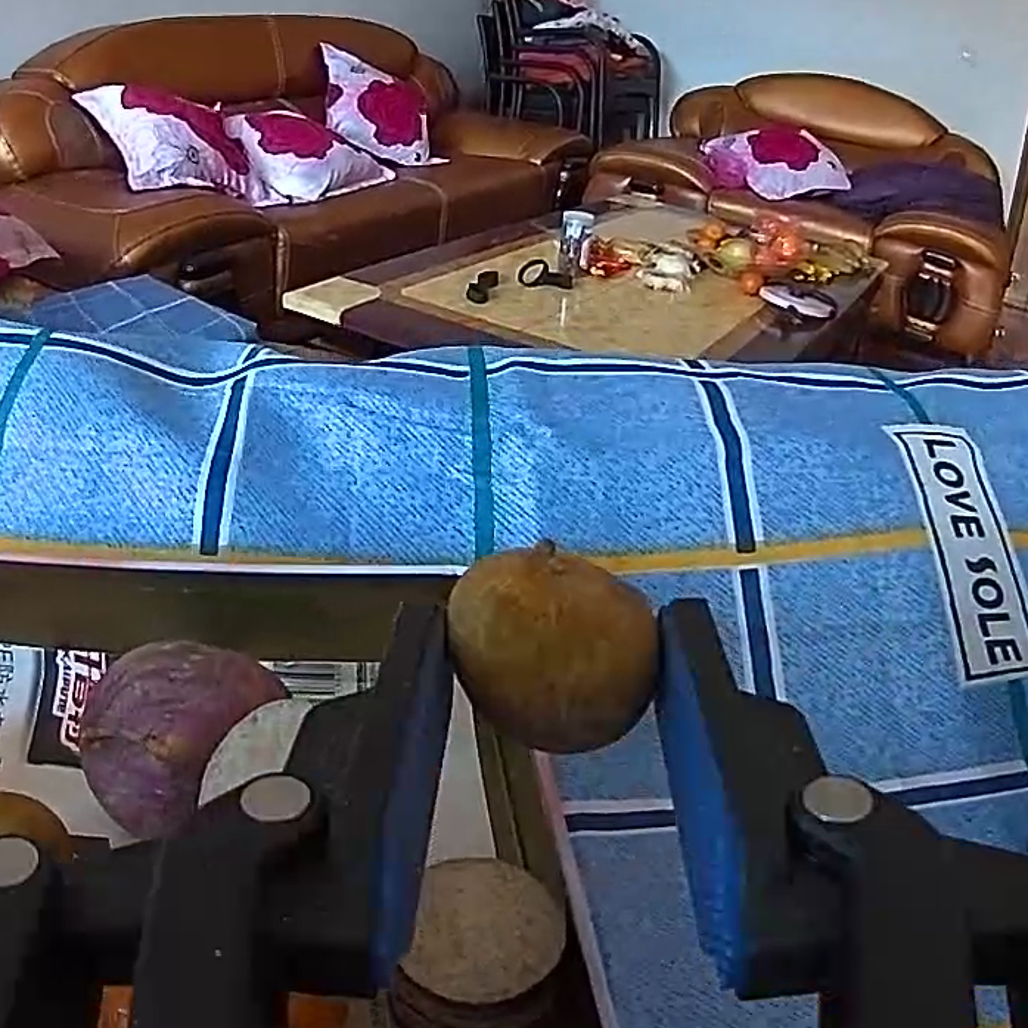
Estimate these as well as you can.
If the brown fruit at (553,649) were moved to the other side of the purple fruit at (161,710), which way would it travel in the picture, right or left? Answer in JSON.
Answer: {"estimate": "left"}
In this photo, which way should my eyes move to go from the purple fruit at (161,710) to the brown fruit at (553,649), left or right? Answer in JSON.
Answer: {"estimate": "right"}
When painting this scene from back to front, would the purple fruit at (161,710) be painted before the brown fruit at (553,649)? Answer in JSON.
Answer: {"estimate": "yes"}
